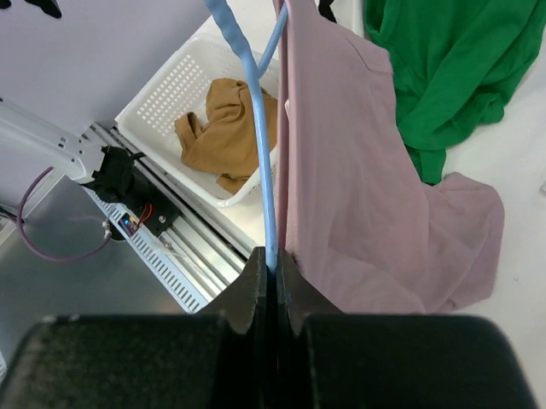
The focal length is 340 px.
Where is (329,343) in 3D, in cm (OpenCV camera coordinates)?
(0.5, 1.3, 3.2)

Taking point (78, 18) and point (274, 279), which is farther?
point (78, 18)

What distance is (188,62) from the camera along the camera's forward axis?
2.257 feet

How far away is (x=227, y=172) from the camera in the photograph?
59.8cm

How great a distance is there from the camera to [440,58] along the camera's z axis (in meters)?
0.49

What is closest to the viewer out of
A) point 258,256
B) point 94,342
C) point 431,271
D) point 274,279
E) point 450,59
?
point 94,342

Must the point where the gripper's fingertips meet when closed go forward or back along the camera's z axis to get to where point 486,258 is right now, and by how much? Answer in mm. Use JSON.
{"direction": "forward", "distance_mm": 297}

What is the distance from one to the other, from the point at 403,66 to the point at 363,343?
1.883 feet

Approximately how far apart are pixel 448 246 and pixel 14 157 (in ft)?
2.94

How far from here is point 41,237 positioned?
757 mm

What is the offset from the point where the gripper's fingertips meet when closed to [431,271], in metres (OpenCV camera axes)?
(0.205, 0.064, 0.287)

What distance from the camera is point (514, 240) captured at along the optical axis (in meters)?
0.46

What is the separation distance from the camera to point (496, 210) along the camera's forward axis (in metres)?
0.46

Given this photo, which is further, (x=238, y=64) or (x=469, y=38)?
(x=238, y=64)

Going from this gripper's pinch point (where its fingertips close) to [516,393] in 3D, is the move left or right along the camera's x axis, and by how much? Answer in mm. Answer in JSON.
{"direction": "right", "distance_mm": 23}

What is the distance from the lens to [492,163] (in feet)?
1.64

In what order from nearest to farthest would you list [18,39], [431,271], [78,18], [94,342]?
[94,342] < [431,271] < [18,39] < [78,18]

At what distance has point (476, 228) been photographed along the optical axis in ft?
1.49

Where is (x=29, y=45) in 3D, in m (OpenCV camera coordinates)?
(-0.497, -0.327, 0.665)

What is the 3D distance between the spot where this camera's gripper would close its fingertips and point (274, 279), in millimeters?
44

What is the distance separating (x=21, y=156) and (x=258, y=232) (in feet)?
1.99

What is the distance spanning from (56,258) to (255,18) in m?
0.71

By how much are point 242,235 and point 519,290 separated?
0.41 meters

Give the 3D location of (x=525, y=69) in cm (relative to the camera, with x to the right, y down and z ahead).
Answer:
(36.4, -20.4, 48.4)

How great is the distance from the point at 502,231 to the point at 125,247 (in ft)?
2.13

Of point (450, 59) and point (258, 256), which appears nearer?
point (258, 256)

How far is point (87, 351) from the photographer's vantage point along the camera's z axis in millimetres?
31
